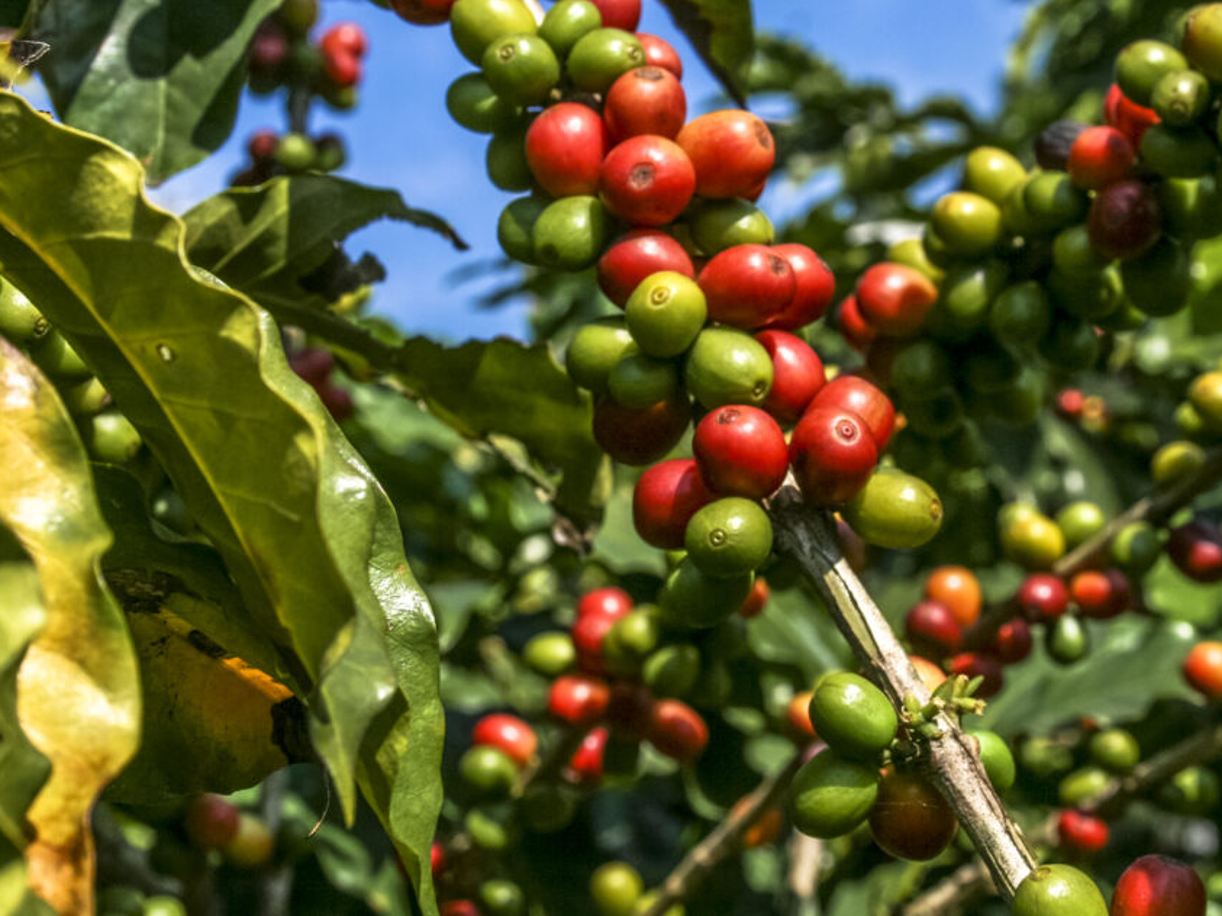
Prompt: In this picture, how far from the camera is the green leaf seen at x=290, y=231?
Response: 41.0 cm.

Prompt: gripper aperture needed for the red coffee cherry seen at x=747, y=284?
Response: 1.6 cm.

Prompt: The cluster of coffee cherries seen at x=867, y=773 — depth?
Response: 31.8 cm.

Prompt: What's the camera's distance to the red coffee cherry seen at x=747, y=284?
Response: 34.0 cm.

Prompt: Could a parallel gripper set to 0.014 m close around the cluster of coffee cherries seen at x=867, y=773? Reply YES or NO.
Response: NO.

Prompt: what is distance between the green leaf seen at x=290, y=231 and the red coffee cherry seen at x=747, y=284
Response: 11.6 cm.

